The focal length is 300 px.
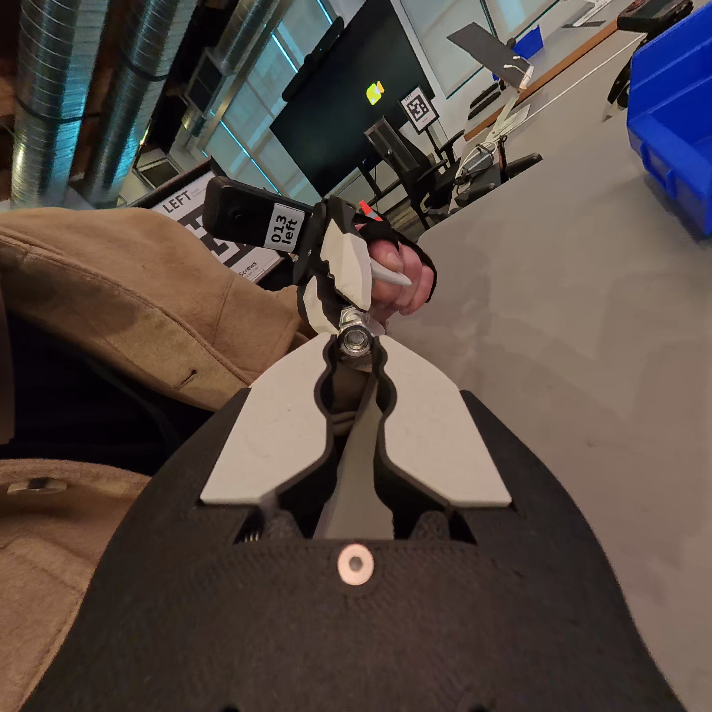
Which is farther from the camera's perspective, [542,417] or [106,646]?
[542,417]

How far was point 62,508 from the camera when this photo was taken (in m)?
0.177

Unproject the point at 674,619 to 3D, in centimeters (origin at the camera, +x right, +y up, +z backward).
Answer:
(12.0, -9.9, -11.3)

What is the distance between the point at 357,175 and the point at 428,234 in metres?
4.707

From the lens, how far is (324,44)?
9.569 feet

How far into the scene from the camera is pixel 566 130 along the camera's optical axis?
0.783 metres

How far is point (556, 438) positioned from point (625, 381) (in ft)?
0.177

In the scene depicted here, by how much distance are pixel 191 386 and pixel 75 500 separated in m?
0.092

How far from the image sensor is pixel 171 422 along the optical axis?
240 mm

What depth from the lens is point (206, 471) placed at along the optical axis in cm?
6.9

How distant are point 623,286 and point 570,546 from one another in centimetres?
25.5

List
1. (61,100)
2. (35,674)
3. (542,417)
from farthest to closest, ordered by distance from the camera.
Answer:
(61,100), (542,417), (35,674)

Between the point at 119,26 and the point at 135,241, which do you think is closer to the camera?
the point at 135,241

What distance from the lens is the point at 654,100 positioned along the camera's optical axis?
28.1cm

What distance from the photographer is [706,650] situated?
105 millimetres

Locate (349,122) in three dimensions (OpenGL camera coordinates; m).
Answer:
(-0.068, 2.605, -3.338)

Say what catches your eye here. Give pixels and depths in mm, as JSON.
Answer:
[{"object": "silver nut", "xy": [354, 339], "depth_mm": 139}, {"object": "tan coat", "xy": [135, 308], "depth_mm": 220}]

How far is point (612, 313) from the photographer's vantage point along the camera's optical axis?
220 millimetres
